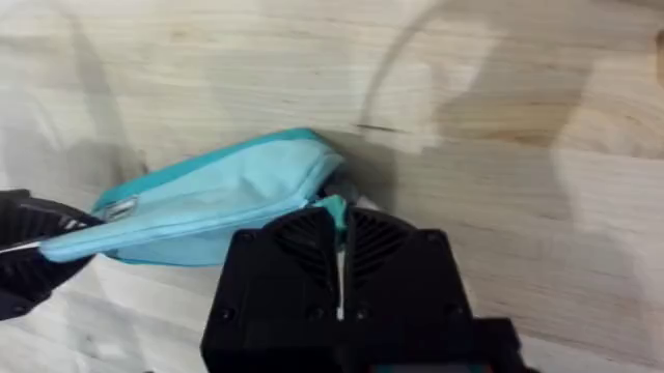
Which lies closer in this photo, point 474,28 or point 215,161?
point 474,28

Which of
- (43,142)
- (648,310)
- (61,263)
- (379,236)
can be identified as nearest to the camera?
(379,236)

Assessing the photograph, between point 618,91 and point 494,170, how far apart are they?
0.08 metres

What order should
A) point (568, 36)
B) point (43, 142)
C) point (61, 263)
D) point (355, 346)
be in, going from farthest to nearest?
point (43, 142)
point (61, 263)
point (568, 36)
point (355, 346)

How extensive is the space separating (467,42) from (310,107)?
0.12 meters

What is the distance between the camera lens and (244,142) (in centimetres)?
30.0

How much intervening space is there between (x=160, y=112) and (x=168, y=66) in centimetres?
4.0

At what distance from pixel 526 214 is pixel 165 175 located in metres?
0.27

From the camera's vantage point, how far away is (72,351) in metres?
0.46

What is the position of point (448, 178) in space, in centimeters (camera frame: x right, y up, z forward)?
(7.7, 0.2, 26.2)

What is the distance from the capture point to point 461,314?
0.369 ft

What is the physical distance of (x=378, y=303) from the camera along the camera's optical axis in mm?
117

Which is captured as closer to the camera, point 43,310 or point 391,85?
point 391,85

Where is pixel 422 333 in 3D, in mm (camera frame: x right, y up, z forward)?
(23, -41, 102)

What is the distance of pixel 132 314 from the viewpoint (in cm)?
40.5

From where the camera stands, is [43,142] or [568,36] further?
[43,142]

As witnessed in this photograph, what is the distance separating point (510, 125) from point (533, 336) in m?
0.15

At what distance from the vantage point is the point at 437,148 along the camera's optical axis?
0.852ft

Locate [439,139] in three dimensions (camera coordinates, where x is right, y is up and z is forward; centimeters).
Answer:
(7.0, 2.8, 25.8)

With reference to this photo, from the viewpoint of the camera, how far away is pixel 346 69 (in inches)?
10.49

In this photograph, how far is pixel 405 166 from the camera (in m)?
0.27

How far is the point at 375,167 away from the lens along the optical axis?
10.92 inches
